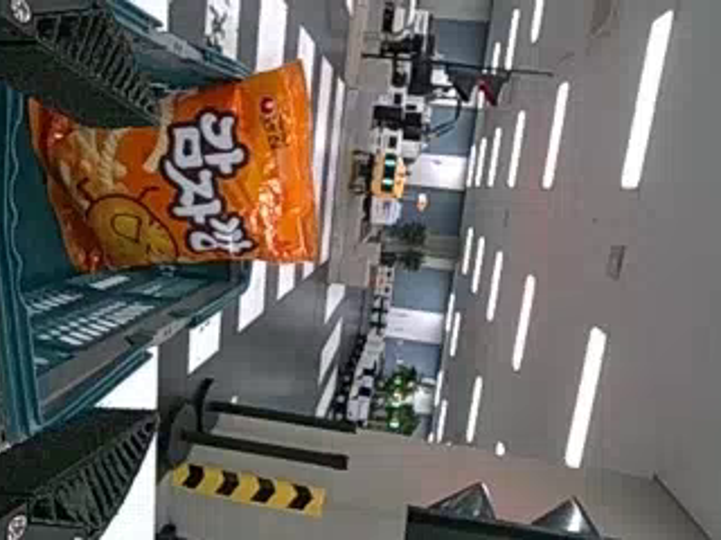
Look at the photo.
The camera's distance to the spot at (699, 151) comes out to 10 ft.
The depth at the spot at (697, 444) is 9 ft.
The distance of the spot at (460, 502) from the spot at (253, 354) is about 7 ft.
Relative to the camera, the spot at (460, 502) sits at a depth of 6 ft.
